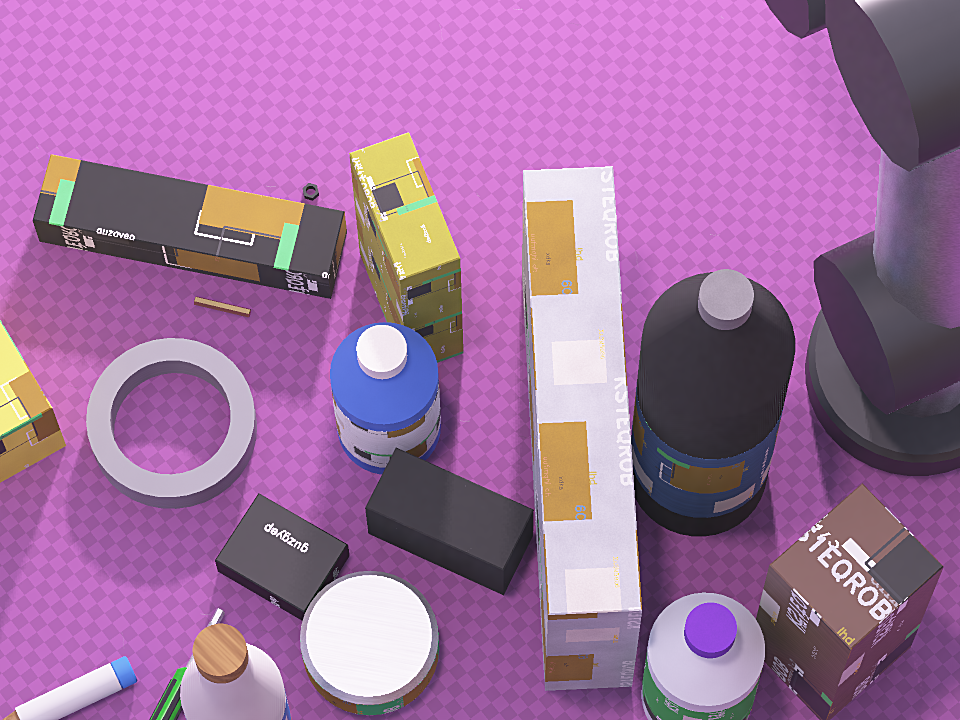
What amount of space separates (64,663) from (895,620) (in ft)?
1.709

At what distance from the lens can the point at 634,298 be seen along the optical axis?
7.451 ft

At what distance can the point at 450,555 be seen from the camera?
85.65 inches

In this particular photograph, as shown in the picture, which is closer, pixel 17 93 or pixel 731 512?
pixel 731 512

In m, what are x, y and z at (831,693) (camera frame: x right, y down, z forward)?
(0.210, 0.199, 2.109)

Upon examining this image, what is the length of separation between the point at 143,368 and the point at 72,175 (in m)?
0.136

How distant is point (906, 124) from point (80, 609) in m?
0.665

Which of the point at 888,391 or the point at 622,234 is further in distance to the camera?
the point at 622,234

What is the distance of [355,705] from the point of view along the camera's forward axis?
215.4 cm

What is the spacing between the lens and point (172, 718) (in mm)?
2167

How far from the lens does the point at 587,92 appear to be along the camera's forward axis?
2.320 m

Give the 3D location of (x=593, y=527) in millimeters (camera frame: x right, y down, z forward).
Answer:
(66, 97, 2037)

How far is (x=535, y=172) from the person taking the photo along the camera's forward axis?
6.932ft

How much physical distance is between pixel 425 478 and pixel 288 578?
0.106 meters

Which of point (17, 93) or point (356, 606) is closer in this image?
point (356, 606)

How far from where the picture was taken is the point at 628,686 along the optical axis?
2.182 metres

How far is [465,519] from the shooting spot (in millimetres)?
2162

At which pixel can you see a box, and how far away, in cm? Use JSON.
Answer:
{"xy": [580, 429], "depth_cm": 205.7}
